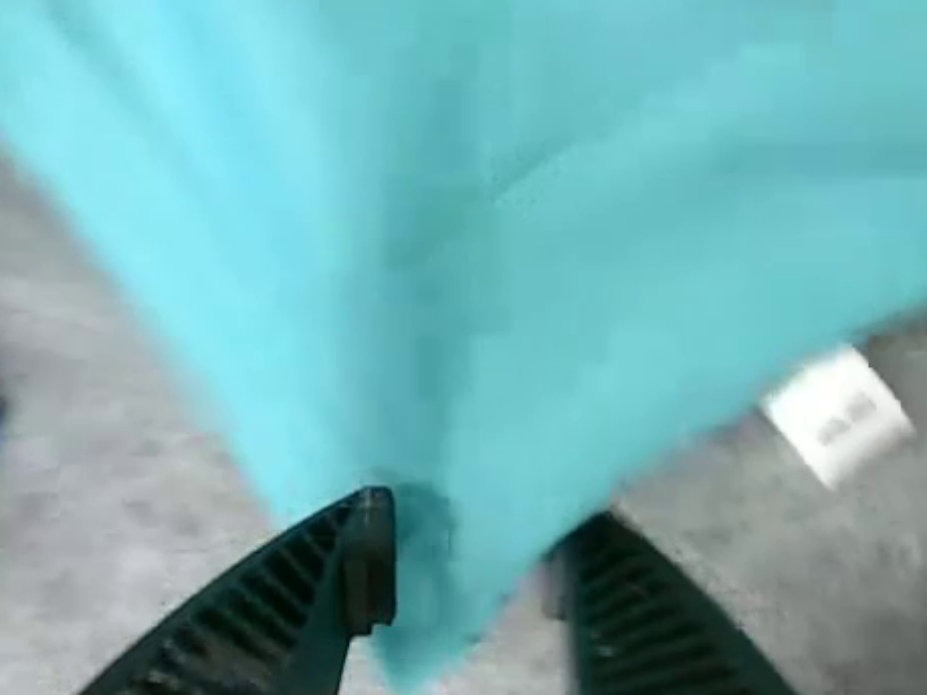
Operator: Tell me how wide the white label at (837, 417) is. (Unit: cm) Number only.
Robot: 1.5
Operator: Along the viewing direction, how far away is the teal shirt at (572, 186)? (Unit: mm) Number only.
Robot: 124
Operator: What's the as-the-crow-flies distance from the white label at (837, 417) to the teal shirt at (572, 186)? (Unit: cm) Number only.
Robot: 5.1
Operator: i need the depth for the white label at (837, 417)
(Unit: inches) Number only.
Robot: 5.2
